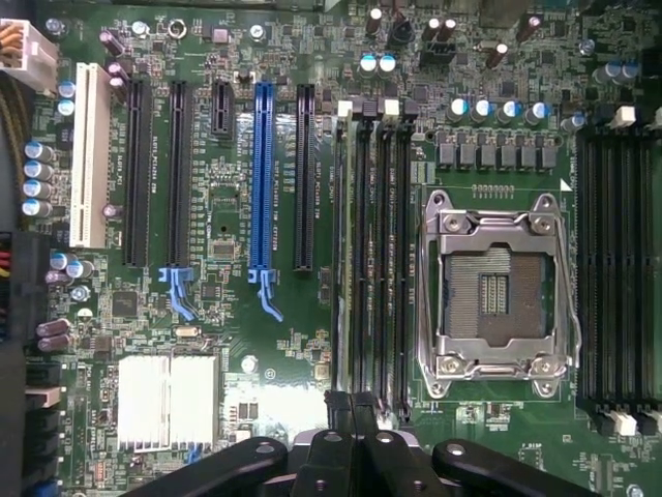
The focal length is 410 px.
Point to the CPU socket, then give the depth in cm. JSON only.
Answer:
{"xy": [495, 295], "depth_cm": 20.3}

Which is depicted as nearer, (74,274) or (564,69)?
(74,274)

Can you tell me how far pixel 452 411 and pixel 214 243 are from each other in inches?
5.71

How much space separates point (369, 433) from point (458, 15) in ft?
0.678

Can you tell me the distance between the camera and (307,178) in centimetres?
20.2

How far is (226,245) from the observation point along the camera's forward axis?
201mm

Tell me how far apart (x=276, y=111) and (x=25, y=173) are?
0.408ft

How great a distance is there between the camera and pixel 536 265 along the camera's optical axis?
20.4cm

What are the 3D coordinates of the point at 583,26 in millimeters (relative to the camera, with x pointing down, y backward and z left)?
(-120, -213, -134)

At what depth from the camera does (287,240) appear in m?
0.202

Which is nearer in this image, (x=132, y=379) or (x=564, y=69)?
(x=132, y=379)

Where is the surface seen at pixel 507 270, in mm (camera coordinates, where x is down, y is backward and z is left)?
(9, -203, -89)

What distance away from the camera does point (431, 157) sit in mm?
207

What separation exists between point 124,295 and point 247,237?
0.066 meters

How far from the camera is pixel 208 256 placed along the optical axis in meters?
0.201

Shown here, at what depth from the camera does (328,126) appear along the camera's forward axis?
0.205 metres

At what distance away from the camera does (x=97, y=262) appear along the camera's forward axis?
0.199 m
